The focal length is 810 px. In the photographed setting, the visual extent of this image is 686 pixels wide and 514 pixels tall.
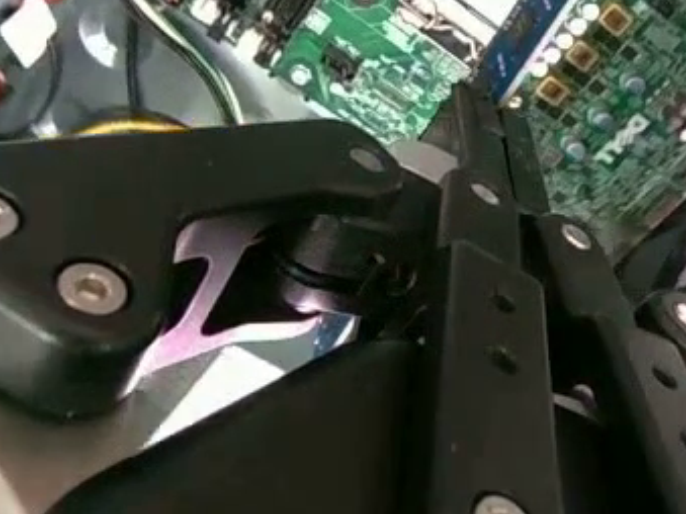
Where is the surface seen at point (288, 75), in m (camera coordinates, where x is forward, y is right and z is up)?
(0.325, -0.022, 0.074)

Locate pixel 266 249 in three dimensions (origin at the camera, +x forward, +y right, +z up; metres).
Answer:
(0.114, -0.011, 0.001)

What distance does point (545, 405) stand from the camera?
0.265ft

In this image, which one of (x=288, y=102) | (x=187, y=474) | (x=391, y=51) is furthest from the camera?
(x=288, y=102)

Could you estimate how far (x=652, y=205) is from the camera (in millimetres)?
339

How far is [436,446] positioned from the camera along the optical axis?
0.231ft

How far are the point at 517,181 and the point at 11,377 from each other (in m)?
0.092

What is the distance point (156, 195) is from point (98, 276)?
1.6cm

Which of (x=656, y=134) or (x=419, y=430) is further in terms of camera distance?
(x=656, y=134)

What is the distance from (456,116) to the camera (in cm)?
15.7

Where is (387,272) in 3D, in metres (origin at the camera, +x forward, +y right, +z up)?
(0.118, 0.007, -0.002)

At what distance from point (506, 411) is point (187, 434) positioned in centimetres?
3.0

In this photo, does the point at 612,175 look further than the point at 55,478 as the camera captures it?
Yes

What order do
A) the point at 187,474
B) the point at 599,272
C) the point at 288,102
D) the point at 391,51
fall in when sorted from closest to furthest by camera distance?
the point at 187,474, the point at 599,272, the point at 391,51, the point at 288,102

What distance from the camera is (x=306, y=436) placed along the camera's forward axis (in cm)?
7.6

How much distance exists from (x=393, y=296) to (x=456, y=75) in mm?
217

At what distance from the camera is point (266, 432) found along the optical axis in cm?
7.4

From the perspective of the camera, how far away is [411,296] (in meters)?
0.111

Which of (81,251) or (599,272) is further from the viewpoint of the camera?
(599,272)

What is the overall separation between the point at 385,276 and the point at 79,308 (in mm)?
52

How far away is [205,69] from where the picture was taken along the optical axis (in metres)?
0.321

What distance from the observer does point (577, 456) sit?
0.088 meters
